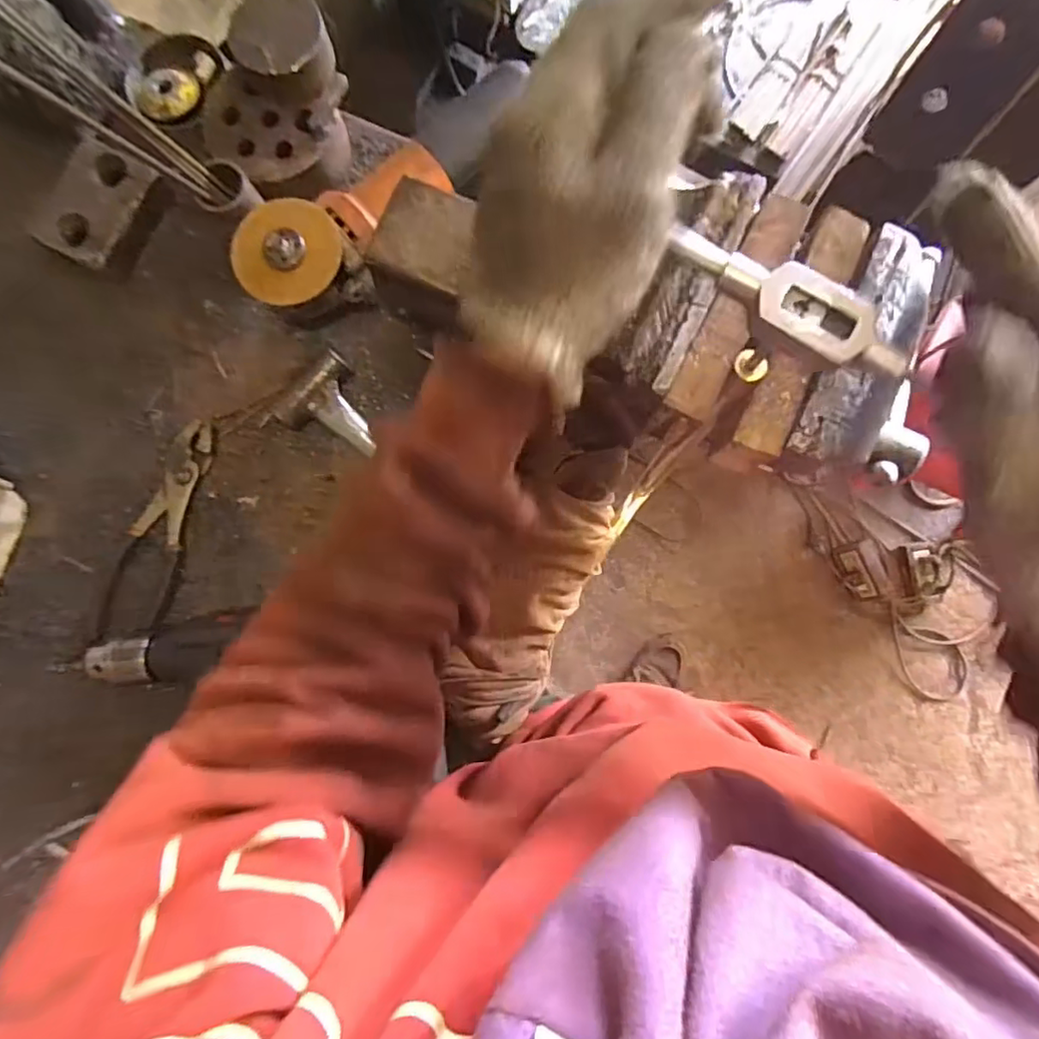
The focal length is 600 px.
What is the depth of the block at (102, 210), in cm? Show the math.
Edges: (124, 154), (61, 256)
True size across the view ~ 10.3 cm
Size in the image = sqrt((124 - 61)**2 + (256 - 154)**2) = 120 px
Depth = focal length * true size / size in the image = 600 * 10.3 / 120 = 51.5 cm
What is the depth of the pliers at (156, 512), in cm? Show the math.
Edges: (187, 425), (105, 641)
True size across the view ~ 19.4 cm
Size in the image = sqrt((187 - 105)**2 + (641 - 425)**2) = 231 px
Depth = focal length * true size / size in the image = 600 * 19.4 / 231 = 50.4 cm
